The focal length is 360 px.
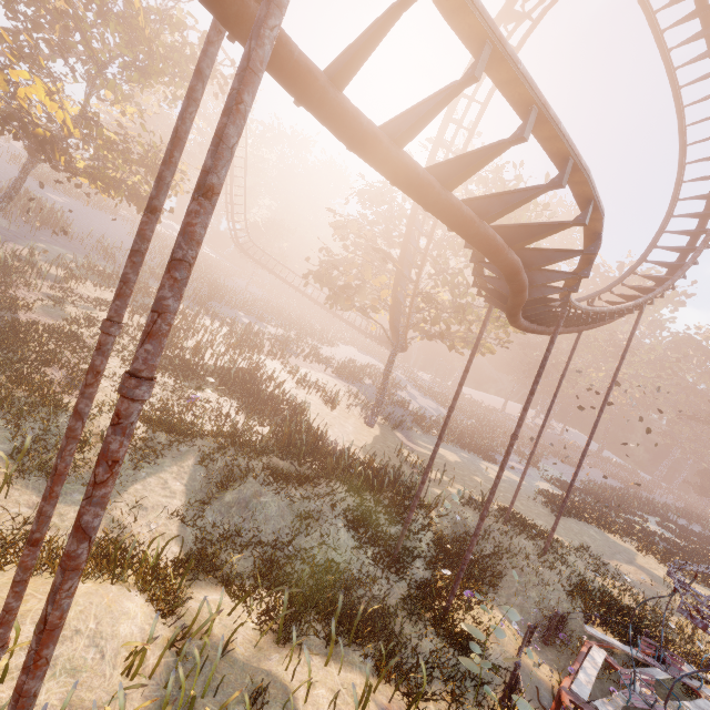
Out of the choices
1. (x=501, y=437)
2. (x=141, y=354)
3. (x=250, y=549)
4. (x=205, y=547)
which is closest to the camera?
(x=141, y=354)

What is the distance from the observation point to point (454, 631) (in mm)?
9945

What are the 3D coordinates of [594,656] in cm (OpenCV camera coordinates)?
(647, 815, 961)

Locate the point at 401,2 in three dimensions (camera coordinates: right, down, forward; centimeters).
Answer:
(37, -287, 289)

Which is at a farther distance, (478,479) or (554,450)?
(554,450)

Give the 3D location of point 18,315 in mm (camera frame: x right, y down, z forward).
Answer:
(-14330, -1676, 15109)

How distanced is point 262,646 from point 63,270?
24.4 metres

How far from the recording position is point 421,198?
4492 millimetres

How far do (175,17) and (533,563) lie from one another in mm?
29311

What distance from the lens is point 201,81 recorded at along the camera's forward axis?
154 inches

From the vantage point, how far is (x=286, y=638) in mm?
8031

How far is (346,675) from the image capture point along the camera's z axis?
7.43m

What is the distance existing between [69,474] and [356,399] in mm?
21673

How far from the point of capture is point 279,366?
1084 inches

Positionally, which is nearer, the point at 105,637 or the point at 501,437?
the point at 105,637

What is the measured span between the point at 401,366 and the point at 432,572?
50.0 metres

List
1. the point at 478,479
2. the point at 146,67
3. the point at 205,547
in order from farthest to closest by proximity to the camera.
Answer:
the point at 478,479, the point at 146,67, the point at 205,547

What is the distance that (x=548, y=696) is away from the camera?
9.34m

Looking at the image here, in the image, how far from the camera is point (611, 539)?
864 inches

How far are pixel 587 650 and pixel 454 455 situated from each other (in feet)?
62.2

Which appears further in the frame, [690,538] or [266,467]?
[690,538]

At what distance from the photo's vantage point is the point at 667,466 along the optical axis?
6856 cm

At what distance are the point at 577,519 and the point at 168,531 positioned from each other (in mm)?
24626
